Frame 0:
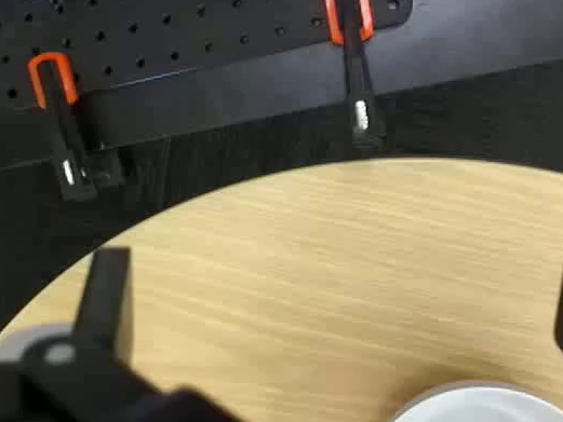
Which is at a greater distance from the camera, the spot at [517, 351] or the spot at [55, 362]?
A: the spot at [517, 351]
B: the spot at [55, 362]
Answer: A
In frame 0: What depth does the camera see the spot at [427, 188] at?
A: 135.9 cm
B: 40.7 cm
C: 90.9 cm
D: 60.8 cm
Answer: D
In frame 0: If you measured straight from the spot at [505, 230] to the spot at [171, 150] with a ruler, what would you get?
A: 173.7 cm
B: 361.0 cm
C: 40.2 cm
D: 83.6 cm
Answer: D
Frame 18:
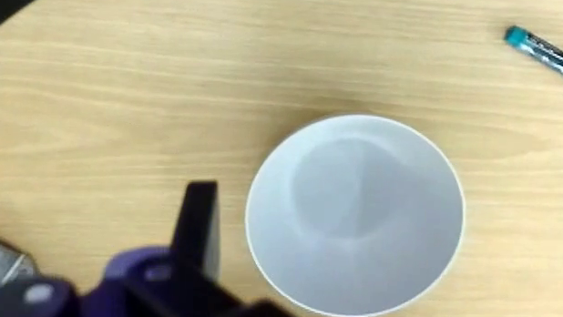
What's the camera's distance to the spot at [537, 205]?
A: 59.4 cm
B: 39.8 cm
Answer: A
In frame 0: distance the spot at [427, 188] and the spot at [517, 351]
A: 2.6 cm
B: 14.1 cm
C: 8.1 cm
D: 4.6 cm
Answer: B
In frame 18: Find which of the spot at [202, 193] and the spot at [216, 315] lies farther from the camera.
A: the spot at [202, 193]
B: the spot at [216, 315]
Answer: A
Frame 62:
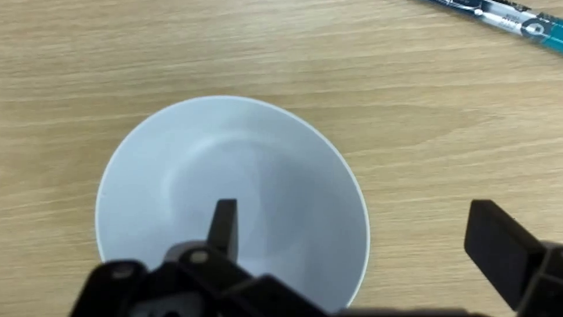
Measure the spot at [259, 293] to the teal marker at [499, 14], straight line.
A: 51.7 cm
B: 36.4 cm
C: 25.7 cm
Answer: C
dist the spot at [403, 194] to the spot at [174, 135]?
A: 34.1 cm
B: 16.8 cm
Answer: B
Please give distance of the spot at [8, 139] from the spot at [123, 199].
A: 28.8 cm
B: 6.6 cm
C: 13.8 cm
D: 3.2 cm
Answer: C
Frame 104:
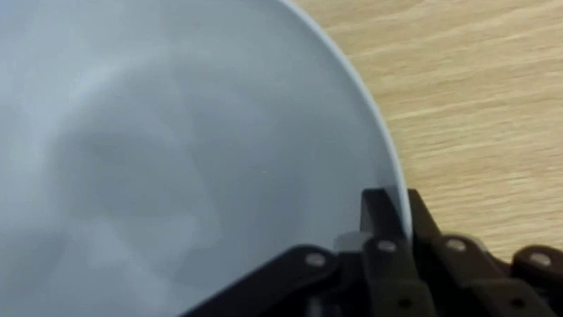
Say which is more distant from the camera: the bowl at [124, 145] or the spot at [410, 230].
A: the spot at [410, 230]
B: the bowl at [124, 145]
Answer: B
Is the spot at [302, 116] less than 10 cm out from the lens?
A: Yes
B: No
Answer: B
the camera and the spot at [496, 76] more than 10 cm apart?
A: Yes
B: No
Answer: A
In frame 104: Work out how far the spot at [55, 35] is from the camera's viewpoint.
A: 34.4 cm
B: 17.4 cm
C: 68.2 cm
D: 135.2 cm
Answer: B
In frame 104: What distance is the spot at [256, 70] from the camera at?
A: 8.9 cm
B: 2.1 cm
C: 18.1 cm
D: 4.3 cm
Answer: C
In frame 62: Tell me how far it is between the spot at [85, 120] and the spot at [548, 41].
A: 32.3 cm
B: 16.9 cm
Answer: A
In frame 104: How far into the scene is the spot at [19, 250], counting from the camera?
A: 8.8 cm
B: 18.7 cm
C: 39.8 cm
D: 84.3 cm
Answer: B
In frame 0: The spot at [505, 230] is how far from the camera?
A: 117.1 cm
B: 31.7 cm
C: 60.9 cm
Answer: C
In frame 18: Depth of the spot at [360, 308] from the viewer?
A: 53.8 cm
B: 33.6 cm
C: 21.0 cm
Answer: A
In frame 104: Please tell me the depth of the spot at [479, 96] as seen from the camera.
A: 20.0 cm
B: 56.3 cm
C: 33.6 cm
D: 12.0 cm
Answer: A
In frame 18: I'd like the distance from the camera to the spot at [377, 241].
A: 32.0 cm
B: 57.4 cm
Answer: B
